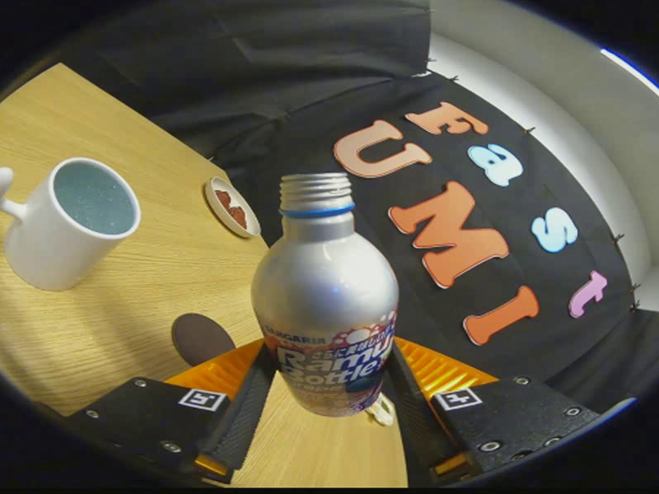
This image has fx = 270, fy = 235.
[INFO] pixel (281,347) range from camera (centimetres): 10.7
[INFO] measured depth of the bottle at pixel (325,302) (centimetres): 9.4
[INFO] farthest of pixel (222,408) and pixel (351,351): pixel (351,351)
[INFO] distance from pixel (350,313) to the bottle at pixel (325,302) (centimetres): 1.0
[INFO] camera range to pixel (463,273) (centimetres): 90.0
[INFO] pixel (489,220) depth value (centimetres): 91.5
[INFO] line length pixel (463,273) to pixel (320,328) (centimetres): 94.7
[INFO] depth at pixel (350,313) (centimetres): 9.6
